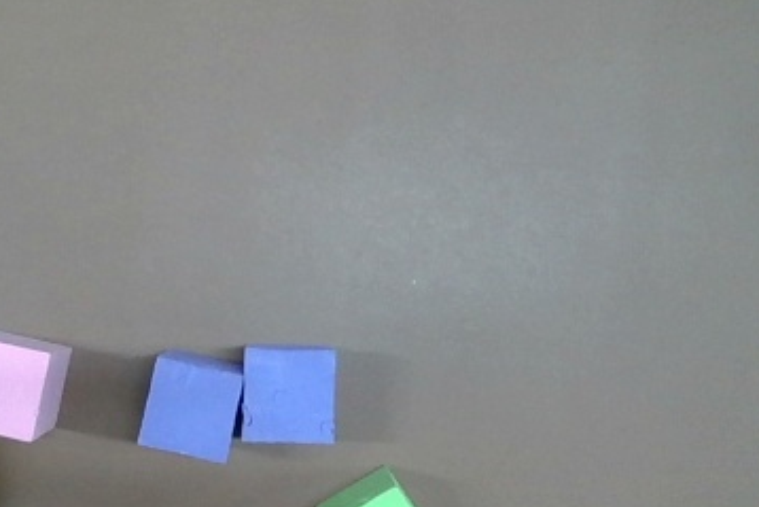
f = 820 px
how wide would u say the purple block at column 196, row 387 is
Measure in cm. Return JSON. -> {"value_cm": 5.6}
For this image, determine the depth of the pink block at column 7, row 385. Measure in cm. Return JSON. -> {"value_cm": 52.2}
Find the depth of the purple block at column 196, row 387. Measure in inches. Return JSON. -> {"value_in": 20.7}
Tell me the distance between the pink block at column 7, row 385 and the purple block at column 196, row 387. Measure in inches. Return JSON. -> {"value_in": 4.7}
